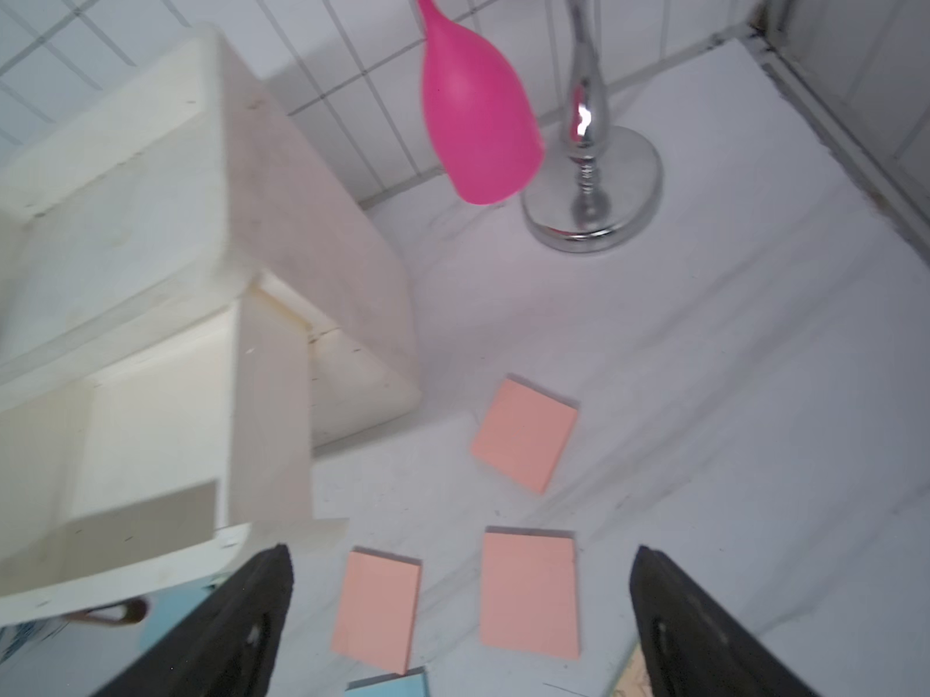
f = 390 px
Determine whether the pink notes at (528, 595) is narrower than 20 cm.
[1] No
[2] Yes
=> 2
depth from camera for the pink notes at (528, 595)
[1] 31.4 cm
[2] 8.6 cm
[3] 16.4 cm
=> 1
